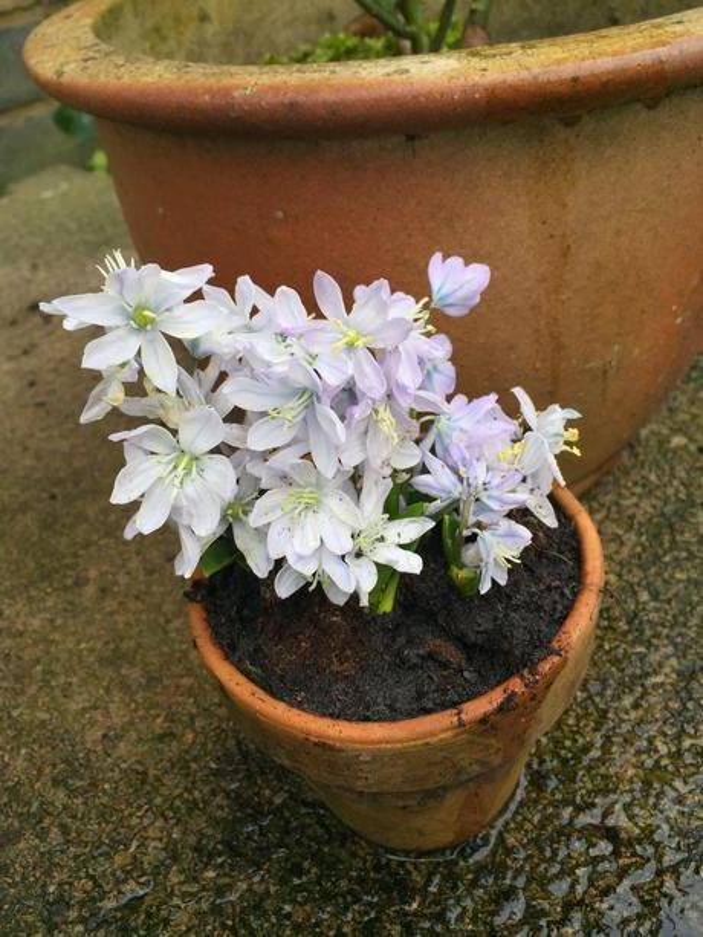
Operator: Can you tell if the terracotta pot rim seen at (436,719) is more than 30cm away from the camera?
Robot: Yep
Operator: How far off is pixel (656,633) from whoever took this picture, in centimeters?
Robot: About 52.0cm.
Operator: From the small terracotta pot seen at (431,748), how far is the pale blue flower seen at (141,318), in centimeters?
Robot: Somewhere around 13.4cm.
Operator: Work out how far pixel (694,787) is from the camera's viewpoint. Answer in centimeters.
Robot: Roughly 46.7cm.
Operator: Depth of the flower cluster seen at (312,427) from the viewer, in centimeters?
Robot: Close to 36.8cm.
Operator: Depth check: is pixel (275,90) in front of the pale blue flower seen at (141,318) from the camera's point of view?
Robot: Nope
